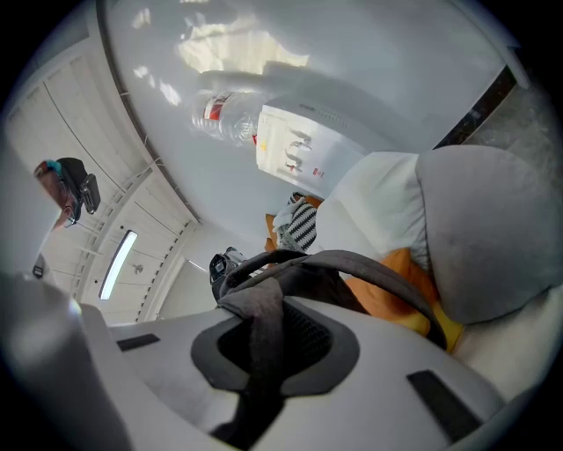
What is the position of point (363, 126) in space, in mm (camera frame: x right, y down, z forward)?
(364, -465, 441)

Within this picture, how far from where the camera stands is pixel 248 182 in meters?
1.224

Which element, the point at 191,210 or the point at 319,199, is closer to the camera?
the point at 319,199

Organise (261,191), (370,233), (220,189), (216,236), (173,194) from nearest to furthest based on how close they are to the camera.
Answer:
1. (370,233)
2. (261,191)
3. (220,189)
4. (173,194)
5. (216,236)

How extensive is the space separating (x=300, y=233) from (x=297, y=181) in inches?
14.68

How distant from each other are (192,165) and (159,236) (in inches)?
79.66

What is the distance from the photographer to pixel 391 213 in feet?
0.738

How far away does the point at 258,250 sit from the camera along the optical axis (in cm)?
310.3

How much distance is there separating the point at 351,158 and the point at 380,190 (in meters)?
0.240

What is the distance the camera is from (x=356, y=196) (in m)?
0.306

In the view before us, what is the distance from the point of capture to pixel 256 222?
1960 mm

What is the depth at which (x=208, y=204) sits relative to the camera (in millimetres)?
2157

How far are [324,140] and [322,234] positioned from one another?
1.143ft

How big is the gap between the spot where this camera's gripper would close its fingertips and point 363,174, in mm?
311

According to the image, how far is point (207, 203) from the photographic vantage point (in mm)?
2135

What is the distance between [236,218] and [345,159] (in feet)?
6.518

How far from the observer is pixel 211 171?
1.280 m

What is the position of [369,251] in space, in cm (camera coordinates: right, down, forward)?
(26.3, 6.1, 35.6)

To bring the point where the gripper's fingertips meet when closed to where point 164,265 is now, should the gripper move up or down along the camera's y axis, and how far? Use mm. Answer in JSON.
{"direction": "down", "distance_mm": 798}

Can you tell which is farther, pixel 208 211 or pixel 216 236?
pixel 216 236

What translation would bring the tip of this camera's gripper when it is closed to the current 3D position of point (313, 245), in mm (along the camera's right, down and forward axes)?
(157, 13, 504)

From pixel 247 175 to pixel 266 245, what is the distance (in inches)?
50.36

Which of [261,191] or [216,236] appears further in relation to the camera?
[216,236]

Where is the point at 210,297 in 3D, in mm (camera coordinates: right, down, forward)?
(-1720, 1598, 2806)

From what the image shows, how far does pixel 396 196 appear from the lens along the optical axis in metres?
0.198

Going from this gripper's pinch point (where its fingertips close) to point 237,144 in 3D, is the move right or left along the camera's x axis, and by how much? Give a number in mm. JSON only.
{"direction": "left", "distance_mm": 219}

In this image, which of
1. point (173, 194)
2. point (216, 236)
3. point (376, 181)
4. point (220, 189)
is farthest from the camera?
point (216, 236)
